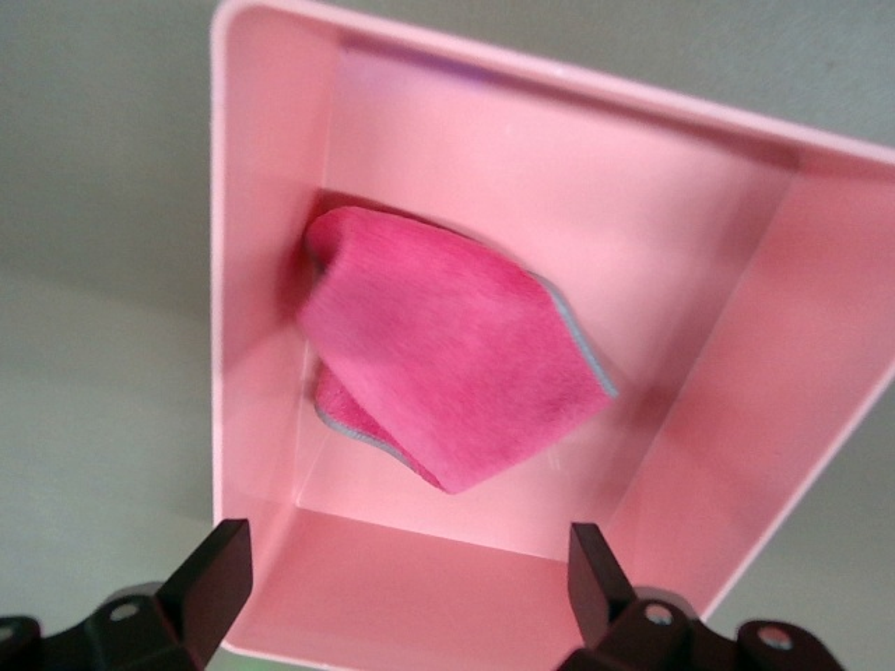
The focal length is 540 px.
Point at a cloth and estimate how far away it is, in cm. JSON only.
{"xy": [448, 357], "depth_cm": 28.0}
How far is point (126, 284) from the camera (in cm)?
30.5
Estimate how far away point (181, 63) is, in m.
0.25
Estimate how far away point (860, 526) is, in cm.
36.5
